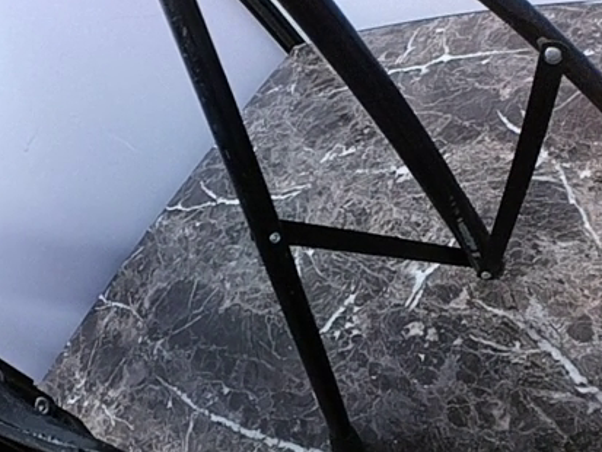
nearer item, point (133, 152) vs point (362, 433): point (362, 433)
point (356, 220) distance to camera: 0.428 meters
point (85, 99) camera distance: 0.671 meters
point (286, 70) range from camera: 0.754 meters
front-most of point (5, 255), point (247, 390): point (247, 390)
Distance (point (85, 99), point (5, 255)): 0.256 meters
